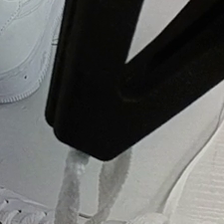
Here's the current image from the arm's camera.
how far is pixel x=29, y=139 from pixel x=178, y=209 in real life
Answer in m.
about 0.133m
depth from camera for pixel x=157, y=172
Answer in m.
about 0.264m
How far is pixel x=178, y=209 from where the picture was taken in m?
about 0.247m
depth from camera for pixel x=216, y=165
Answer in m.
about 0.268m
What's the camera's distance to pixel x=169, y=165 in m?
about 0.268m
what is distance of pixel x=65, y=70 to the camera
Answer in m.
about 0.061m
